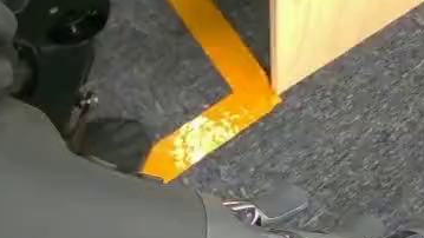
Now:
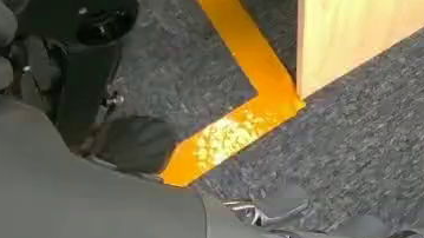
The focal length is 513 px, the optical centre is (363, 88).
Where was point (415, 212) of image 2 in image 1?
[393, 201]
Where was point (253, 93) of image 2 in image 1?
[228, 90]
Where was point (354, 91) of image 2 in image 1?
[329, 85]
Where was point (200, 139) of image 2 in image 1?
[176, 138]
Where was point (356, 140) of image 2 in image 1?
[332, 133]
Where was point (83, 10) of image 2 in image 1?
[54, 9]
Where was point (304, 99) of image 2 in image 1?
[279, 95]
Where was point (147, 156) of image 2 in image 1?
[124, 156]
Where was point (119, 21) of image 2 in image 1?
[91, 21]
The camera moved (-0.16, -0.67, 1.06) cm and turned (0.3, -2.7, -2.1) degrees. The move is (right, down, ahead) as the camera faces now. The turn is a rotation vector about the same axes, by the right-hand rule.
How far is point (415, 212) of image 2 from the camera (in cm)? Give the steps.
In image 1: (393, 201)
Lens distortion: small
Corrected for the turn = (393, 201) rotated by (-0.3, 2.7, 2.1) degrees = (413, 206)
Parallax in y = 206 − 212 = -6 px, too small to triangulate
Depth ≈ 73.9 cm
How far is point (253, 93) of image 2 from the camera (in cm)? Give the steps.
In image 1: (228, 90)
Lens distortion: small
Corrected for the turn = (228, 90) rotated by (-0.3, 2.7, 2.1) degrees = (254, 88)
Parallax in y = 88 − 93 = -5 px, too small to triangulate
Depth ≈ 78.6 cm
